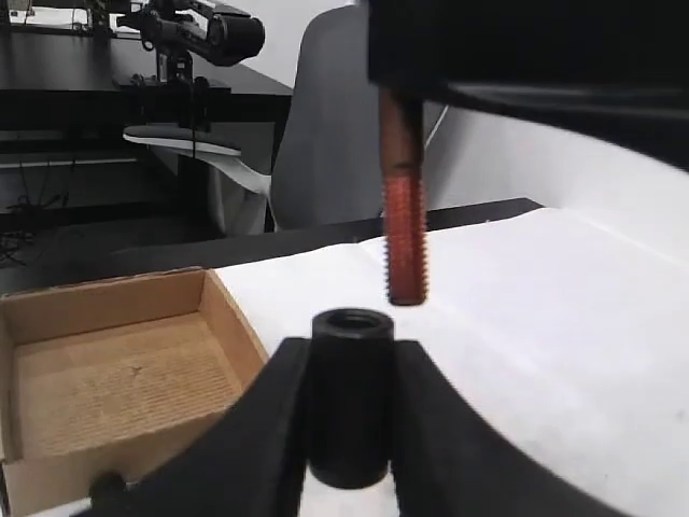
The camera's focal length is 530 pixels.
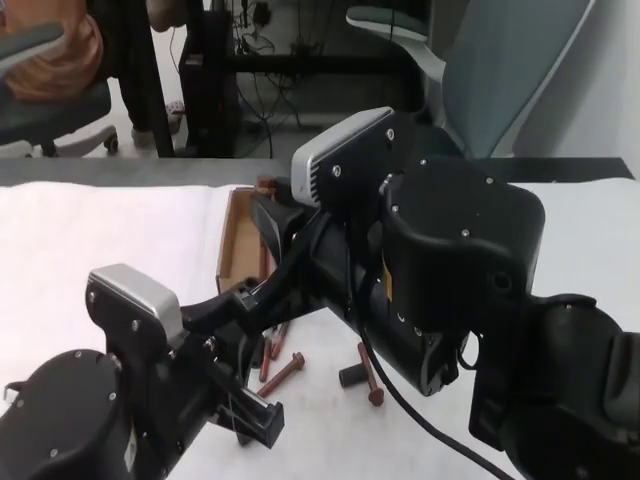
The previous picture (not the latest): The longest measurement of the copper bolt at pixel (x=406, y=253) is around 0.04 metres.
